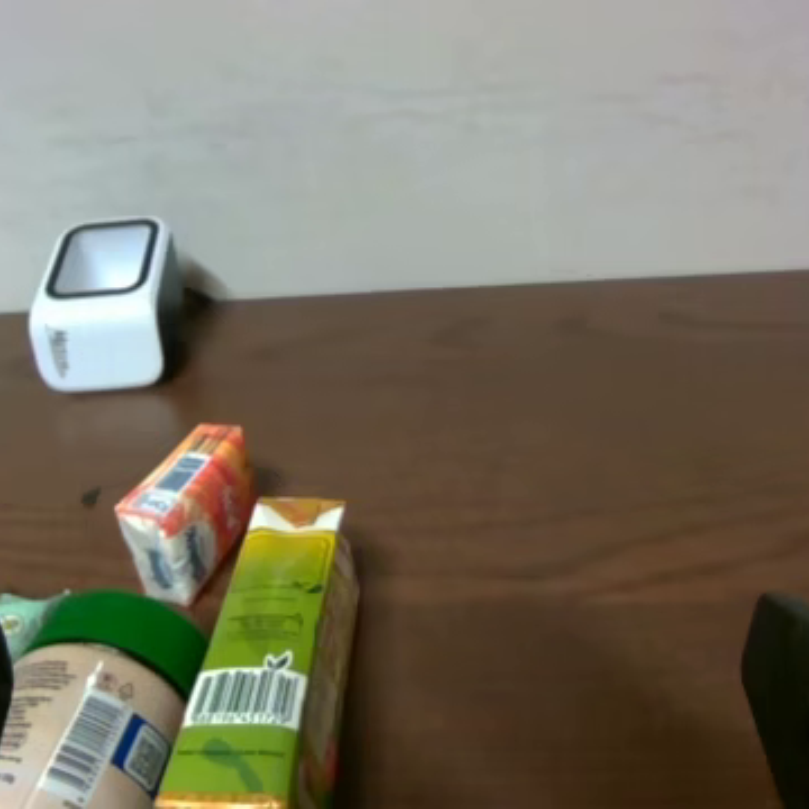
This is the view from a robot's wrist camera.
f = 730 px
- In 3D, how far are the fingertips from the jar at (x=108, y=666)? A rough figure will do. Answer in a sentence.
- That's about 16 cm.
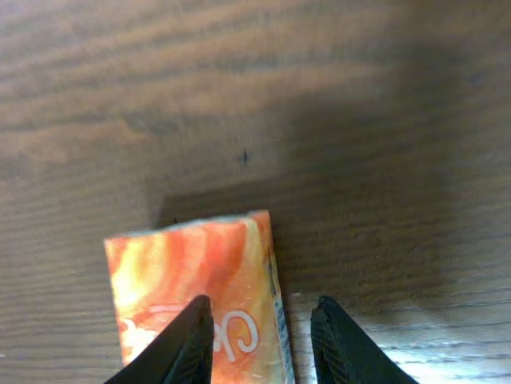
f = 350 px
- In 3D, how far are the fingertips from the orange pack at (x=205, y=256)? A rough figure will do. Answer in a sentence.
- That's about 2 cm.
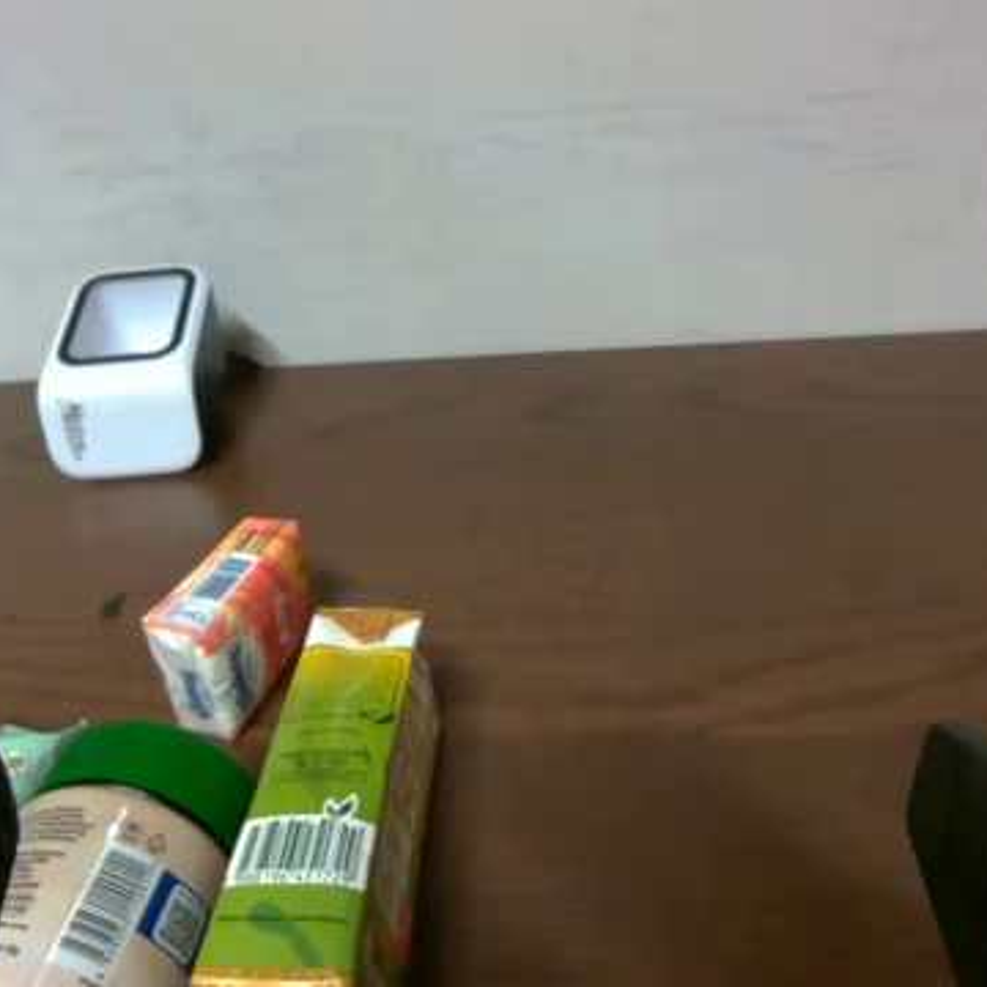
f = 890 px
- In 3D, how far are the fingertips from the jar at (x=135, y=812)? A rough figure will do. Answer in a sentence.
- That's about 16 cm.
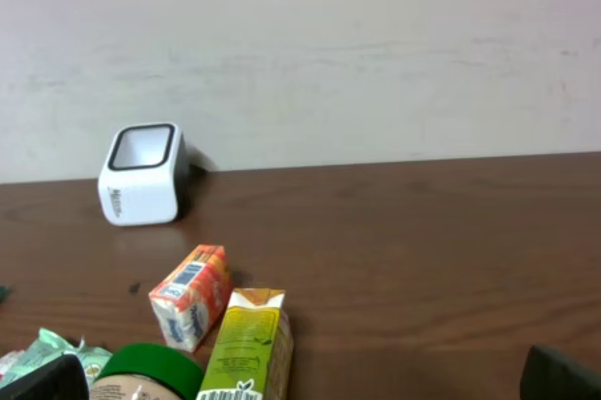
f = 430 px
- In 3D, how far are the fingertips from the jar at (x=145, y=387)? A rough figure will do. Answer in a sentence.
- That's about 16 cm.
